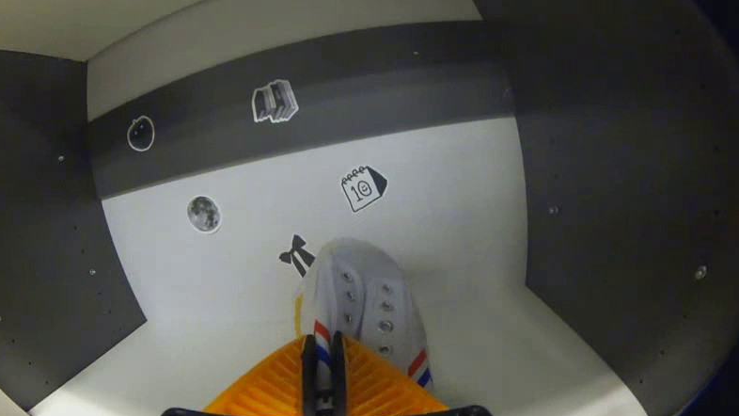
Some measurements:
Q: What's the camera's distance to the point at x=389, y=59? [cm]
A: 25.3
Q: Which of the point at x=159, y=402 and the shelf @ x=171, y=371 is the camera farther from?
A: shelf @ x=171, y=371
